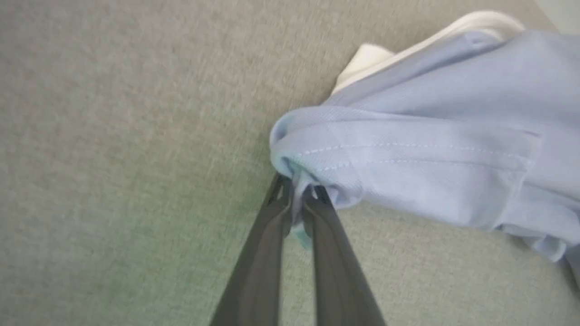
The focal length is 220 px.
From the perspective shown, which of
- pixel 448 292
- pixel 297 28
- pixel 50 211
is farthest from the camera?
pixel 448 292

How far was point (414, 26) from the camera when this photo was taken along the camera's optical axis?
0.493ft

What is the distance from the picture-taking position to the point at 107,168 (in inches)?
3.71

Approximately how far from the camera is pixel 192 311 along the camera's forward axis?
0.10m

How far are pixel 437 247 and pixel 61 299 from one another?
204 mm

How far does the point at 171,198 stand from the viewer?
0.331 ft

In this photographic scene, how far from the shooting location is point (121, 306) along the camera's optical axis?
0.09 meters

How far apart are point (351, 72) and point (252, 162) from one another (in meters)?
0.07

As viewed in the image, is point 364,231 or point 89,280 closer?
point 89,280

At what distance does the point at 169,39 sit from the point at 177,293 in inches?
4.74

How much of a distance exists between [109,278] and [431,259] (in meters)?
0.18

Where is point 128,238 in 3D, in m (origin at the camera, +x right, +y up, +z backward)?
(-0.072, -0.038, -0.095)

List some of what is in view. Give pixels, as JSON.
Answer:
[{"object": "white panel", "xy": [471, 22]}]

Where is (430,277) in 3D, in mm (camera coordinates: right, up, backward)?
(92, -82, -140)

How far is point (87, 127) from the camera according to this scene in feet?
0.30

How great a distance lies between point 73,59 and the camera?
0.09 metres

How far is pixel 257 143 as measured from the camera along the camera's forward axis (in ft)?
0.37

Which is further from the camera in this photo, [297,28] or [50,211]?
[297,28]
